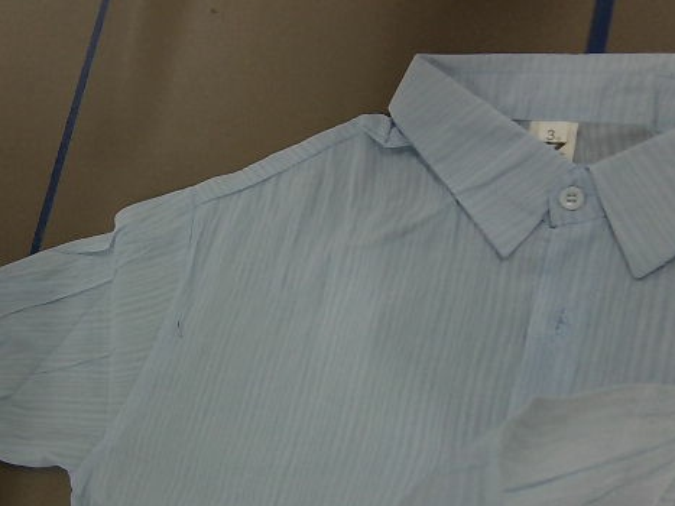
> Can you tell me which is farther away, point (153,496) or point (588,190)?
point (153,496)
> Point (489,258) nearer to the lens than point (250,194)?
yep
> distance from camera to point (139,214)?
around 48.7 cm
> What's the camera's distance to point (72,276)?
around 50.2 cm
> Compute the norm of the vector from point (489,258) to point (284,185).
around 14.5 cm
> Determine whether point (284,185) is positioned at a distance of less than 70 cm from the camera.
yep
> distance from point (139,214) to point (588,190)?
around 30.5 cm
